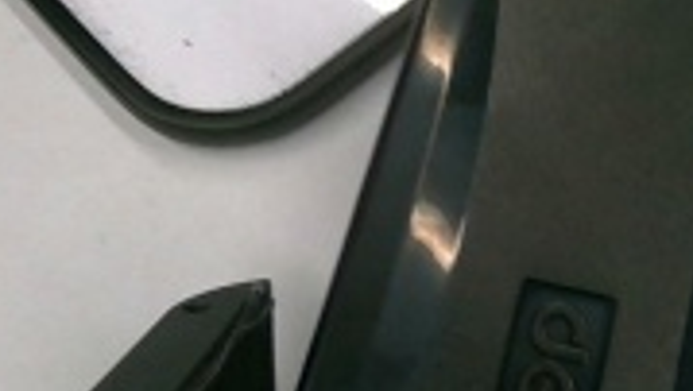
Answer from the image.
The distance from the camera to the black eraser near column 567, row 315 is 8.4 centimeters.
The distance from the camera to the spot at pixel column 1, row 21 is 14.1 centimeters.
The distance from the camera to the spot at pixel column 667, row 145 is 9.0 centimeters.
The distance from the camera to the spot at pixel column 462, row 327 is 8.6 centimeters.
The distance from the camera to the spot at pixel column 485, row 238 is 8.9 centimeters.
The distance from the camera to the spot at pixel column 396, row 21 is 12.8 centimeters.
